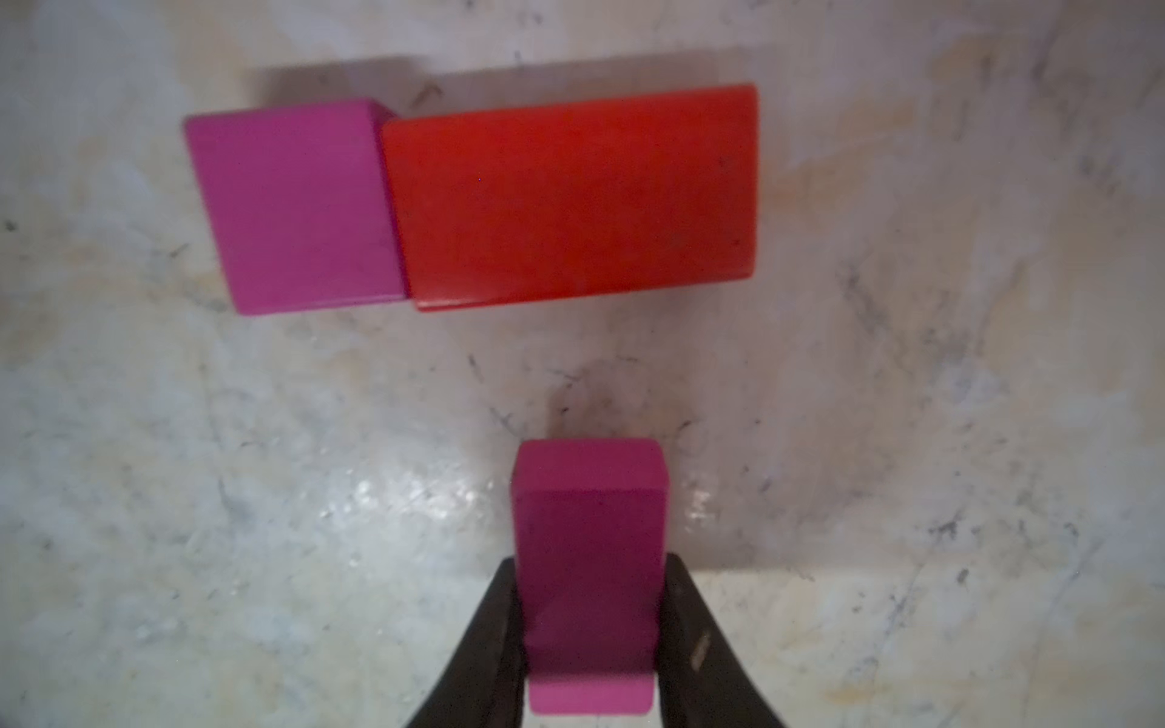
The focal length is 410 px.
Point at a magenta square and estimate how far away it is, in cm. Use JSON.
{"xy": [295, 204], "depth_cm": 6.9}
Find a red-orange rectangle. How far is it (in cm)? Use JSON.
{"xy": [574, 192], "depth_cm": 7.0}
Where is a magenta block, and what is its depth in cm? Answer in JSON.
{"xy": [590, 505], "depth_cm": 7.5}
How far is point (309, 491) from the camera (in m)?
0.10
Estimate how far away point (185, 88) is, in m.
0.08
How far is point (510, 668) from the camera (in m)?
0.08
